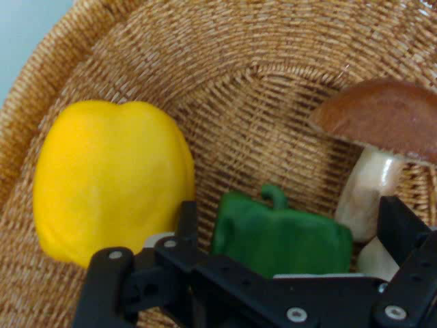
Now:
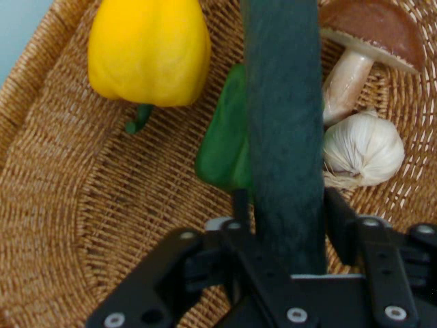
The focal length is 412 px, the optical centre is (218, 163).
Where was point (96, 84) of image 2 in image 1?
[48, 250]
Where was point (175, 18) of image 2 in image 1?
[141, 152]
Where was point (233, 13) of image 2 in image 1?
[217, 107]
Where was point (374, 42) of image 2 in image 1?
[410, 153]
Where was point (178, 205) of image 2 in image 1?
out of view
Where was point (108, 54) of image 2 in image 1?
[58, 217]
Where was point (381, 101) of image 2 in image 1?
[418, 195]
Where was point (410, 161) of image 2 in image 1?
out of view
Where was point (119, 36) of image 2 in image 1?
[69, 191]
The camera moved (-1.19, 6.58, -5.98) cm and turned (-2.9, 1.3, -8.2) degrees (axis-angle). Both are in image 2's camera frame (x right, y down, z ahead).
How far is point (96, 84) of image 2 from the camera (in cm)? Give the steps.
In image 1: (48, 250)
Lens distortion: small
Corrected for the turn = (48, 250) rotated by (2.9, -1.3, 8.2) degrees = (29, 204)
Parallax in y = 204 - 84 = 120 px
Pixels from centre = 204 - 163 = 41 px
Depth = (focal length × move down - pixels from centre × move ahead) / parallax = (412 × 6.58 - 41 × (-5.98)) / 120 = (2710.96 - (-245.18)) / 120 = 2956.14 / 120 = 24.6 cm
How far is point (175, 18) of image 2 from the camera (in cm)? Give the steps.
In image 1: (141, 152)
Lens distortion: small
Corrected for the turn = (141, 152) rotated by (2.9, -1.3, 8.2) degrees = (135, 119)
Parallax in y = 119 - 18 = 101 px
Pixels from centre = 119 - 163 = -44 px
Depth = (focal length × move down - pixels from centre × move ahead) / parallax = (412 × 6.58 - (-44) × (-5.98)) / 101 = (2710.96 - 263.12) / 101 = 2447.84 / 101 = 24.2 cm
